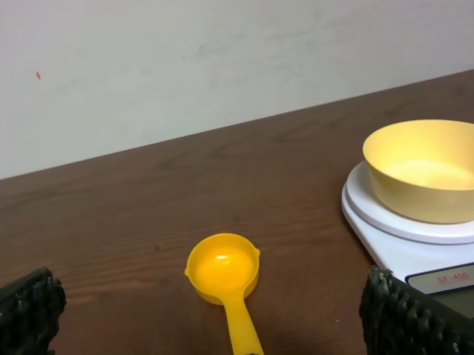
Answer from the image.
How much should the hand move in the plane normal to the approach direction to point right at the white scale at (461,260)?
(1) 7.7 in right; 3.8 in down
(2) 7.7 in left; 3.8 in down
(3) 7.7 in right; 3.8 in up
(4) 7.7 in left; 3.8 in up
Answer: 1
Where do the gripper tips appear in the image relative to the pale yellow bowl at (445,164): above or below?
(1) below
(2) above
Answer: 1
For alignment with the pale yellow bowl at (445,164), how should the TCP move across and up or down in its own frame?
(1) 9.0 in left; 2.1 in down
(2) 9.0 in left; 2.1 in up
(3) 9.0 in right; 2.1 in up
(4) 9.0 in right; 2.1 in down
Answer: 4
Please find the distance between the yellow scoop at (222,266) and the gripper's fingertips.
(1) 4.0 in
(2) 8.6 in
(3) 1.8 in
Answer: 2
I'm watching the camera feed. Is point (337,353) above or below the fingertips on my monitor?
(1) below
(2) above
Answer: 1
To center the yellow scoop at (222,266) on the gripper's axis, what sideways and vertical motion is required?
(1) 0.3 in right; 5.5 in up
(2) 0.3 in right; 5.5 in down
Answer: 2
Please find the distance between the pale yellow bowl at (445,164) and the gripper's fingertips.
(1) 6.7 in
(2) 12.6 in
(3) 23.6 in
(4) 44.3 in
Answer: 2
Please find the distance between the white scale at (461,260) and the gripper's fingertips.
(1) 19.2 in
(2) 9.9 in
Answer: 2
